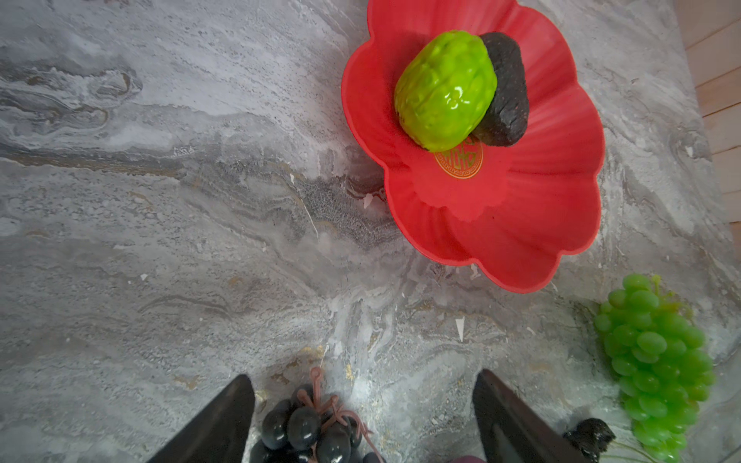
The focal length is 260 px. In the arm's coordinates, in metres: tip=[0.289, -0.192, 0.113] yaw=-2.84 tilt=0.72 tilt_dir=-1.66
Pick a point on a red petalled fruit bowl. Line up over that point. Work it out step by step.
Red petalled fruit bowl: at (503, 209)
Where the gripper would land: (316, 340)
Gap right in the picture: about 0.180 m
Gap up in the picture: about 0.105 m
Picture right, in the arm's axes = (cos(yaw), sin(yaw)) = (cos(-2.84), sin(-2.84)) = (-0.955, -0.297)
Picture up, in the arm's axes = (-sin(yaw), cos(yaw)) = (0.297, -0.955)
Move = gap right * picture right + gap up * picture up = 0.180 * (-0.955, -0.297) + 0.105 * (0.297, -0.955) = (-0.141, -0.154) m
New position = tip + move = (0.289, -0.192) + (-0.141, -0.154) = (0.148, -0.346) m
Distance to move = sqrt((-0.141)^2 + (-0.154)^2) = 0.209 m
Lined up to begin with (within 0.02 m)? 0.209 >= 0.02, so no
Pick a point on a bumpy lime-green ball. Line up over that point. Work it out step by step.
Bumpy lime-green ball: at (446, 85)
Where the gripper would land: (316, 340)
Gap right in the picture: about 0.074 m
Gap up in the picture: about 0.161 m
Picture right, in the arm's axes = (cos(yaw), sin(yaw)) = (cos(-2.84), sin(-2.84)) = (-0.955, -0.297)
Picture up, in the arm's axes = (-sin(yaw), cos(yaw)) = (0.297, -0.955)
Move = gap right * picture right + gap up * picture up = 0.074 * (-0.955, -0.297) + 0.161 * (0.297, -0.955) = (-0.023, -0.176) m
New position = tip + move = (0.289, -0.192) + (-0.023, -0.176) = (0.266, -0.368) m
Distance to move = sqrt((-0.023)^2 + (-0.176)^2) = 0.177 m
Lined up to begin with (within 0.02 m)? 0.177 >= 0.02, so no
